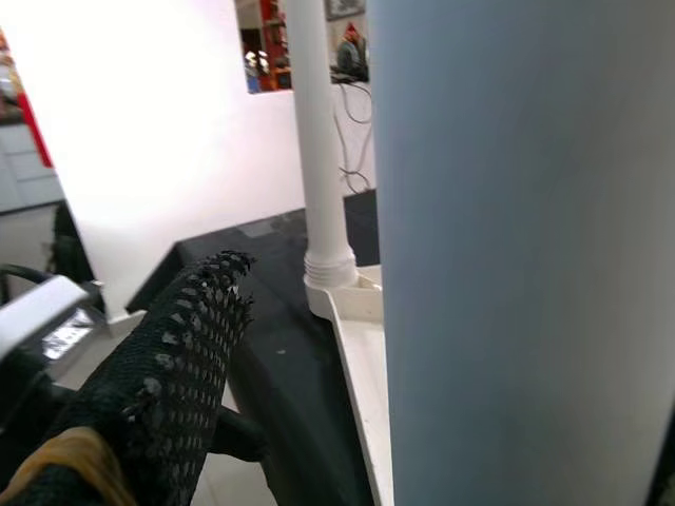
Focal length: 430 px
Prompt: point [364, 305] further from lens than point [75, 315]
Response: Yes

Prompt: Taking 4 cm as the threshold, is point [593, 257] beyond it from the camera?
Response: Yes

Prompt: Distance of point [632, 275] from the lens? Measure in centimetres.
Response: In camera coordinates, point [632, 275] has a depth of 6.2 cm.

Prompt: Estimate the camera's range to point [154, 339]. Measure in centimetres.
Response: Judging by eye, point [154, 339] is 6.6 cm from the camera.

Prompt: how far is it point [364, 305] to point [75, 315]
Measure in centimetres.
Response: Measured point to point, point [364, 305] and point [75, 315] are 26.3 cm apart.

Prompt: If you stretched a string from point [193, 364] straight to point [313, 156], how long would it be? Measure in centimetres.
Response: Taking depth into account, point [193, 364] and point [313, 156] are 37.7 cm apart.

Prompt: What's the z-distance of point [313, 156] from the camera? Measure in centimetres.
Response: The camera sees point [313, 156] at a depth of 42.8 cm.

